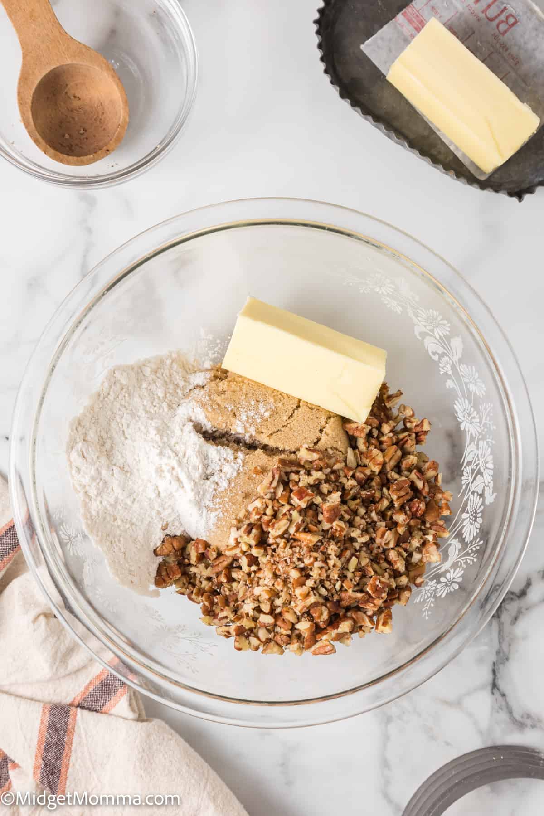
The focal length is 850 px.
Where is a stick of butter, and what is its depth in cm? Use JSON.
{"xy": [306, 360], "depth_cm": 43.7}
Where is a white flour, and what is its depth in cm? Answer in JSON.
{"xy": [145, 463], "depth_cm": 45.1}
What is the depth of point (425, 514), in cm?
44.4
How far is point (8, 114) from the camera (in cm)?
49.4
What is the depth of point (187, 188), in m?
0.48
